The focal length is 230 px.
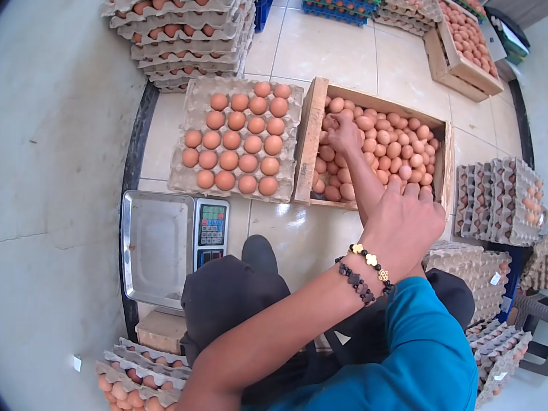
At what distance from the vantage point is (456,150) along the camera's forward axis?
0.752 metres

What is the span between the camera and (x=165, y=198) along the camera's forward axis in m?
0.583

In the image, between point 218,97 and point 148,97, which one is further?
point 148,97

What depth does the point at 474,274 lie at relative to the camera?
1.705 ft

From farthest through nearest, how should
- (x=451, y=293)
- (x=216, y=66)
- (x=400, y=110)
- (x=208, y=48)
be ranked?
(x=400, y=110) > (x=216, y=66) > (x=208, y=48) > (x=451, y=293)

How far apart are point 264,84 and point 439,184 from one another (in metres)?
0.656

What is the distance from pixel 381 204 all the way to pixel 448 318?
0.542 feet

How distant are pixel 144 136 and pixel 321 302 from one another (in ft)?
2.459

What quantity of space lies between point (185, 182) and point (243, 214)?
0.325 metres

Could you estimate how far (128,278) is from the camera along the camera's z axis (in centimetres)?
57.0

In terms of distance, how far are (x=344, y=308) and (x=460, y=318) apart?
0.341 meters

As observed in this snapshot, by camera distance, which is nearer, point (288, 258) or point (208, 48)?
point (208, 48)

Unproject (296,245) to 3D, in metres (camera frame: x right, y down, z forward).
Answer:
(0.070, 0.125, 0.710)

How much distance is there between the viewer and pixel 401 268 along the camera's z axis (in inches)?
7.53

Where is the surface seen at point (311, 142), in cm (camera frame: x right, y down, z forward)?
(9.4, -16.1, 56.8)

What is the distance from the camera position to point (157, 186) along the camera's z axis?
706 millimetres

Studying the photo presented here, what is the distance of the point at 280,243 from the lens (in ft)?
2.316

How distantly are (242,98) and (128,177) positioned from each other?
428mm

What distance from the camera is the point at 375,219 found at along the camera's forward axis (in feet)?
0.702

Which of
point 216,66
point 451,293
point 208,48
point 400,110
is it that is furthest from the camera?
point 400,110

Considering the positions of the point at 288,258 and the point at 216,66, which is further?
the point at 288,258

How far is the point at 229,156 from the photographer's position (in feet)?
1.695

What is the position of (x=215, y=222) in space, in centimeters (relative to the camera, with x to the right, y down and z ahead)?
(-17.0, 4.9, 65.1)
